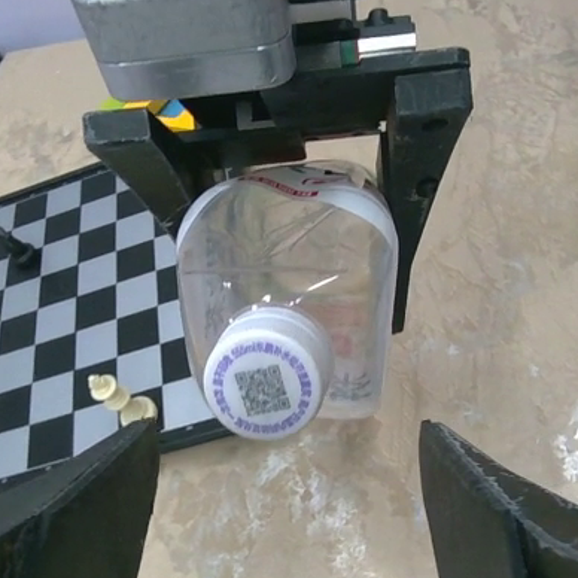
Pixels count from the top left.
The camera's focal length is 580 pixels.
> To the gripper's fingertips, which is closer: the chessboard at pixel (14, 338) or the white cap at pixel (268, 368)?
white cap
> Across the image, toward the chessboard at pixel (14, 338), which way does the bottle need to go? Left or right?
left
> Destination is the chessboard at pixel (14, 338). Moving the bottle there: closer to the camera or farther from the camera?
farther
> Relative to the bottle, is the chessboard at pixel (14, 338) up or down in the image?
down
